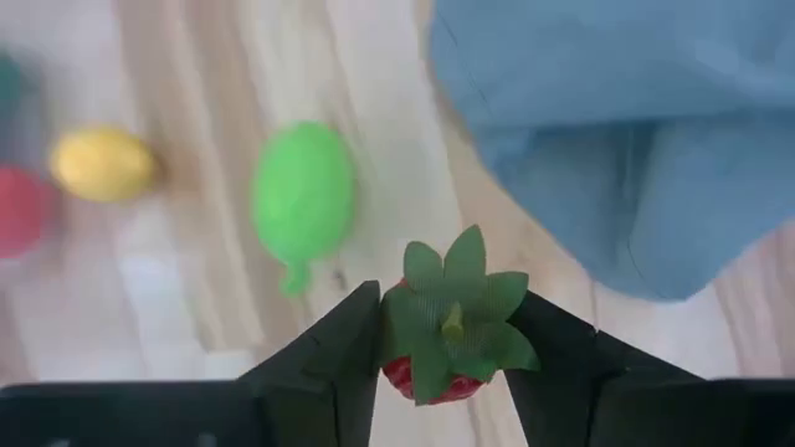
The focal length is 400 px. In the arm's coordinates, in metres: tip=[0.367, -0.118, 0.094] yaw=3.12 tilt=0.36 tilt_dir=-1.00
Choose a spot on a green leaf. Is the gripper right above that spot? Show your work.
Green leaf: pixel (424, 271)
Going straight down, the gripper lands at: (437, 295)
Offset right in the picture ~ -0.002 m
Offset up in the picture ~ 0.009 m
Picture right, in the arm's axes = (cos(yaw), sin(yaw)) = (cos(3.12), sin(3.12)) = (-1.000, 0.022)
Picture up, in the arm's axes = (-sin(yaw), cos(yaw)) = (-0.022, -1.000)
Move = offset right * picture right + offset up * picture up = -0.002 * (-1.000, 0.022) + 0.009 * (-0.022, -1.000) = (0.002, -0.009) m
Target = tip + move = (0.367, -0.118) + (0.002, -0.009) = (0.369, -0.127) m
Length of the move = sqrt(0.002**2 + (-0.009)**2) = 0.009 m
Lined up (within 0.02 m)? 0.009 < 0.02, so yes
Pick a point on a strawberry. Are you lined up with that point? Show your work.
Strawberry: pixel (451, 339)
Going straight down, the gripper lands at: (437, 295)
Offset right in the picture ~ 0.005 m
Offset up in the picture ~ -0.004 m
Picture right, in the arm's axes = (cos(yaw), sin(yaw)) = (cos(3.12), sin(3.12)) = (-1.000, 0.022)
Picture up, in the arm's axes = (-sin(yaw), cos(yaw)) = (-0.022, -1.000)
Move = offset right * picture right + offset up * picture up = 0.005 * (-1.000, 0.022) + (-0.004) * (-0.022, -1.000) = (-0.005, 0.004) m
Target = tip + move = (0.367, -0.118) + (-0.005, 0.004) = (0.362, -0.114) m
Length of the move = sqrt((-0.005)**2 + 0.004**2) = 0.006 m
Lined up (within 0.02 m)? 0.006 < 0.02, so yes
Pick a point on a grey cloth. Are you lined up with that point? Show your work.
Grey cloth: pixel (622, 97)
Going straight down, the gripper lands at: (437, 295)
Offset right in the picture ~ 0.061 m
Offset up in the picture ~ 0.062 m
Picture right, in the arm's axes = (cos(yaw), sin(yaw)) = (cos(3.12), sin(3.12)) = (-1.000, 0.022)
Picture up, in the arm's axes = (-sin(yaw), cos(yaw)) = (-0.022, -1.000)
Move = offset right * picture right + offset up * picture up = 0.061 * (-1.000, 0.022) + 0.062 * (-0.022, -1.000) = (-0.062, -0.061) m
Target = tip + move = (0.367, -0.118) + (-0.062, -0.061) = (0.305, -0.179) m
Length of the move = sqrt((-0.062)**2 + (-0.061)**2) = 0.087 m
Lined up (within 0.02 m)? 0.087 >= 0.02, so no
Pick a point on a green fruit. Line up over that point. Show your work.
Green fruit: pixel (302, 194)
Going straight down, the gripper lands at: (437, 295)
Offset right in the picture ~ -0.068 m
Offset up in the picture ~ 0.028 m
Picture right, in the arm's axes = (cos(yaw), sin(yaw)) = (cos(3.12), sin(3.12)) = (-1.000, 0.022)
Picture up, in the arm's axes = (-sin(yaw), cos(yaw)) = (-0.022, -1.000)
Move = offset right * picture right + offset up * picture up = -0.068 * (-1.000, 0.022) + 0.028 * (-0.022, -1.000) = (0.067, -0.029) m
Target = tip + move = (0.367, -0.118) + (0.067, -0.029) = (0.434, -0.147) m
Length of the move = sqrt(0.067**2 + (-0.029)**2) = 0.073 m
Lined up before the move (within 0.02 m)? 0.073 >= 0.02, so no
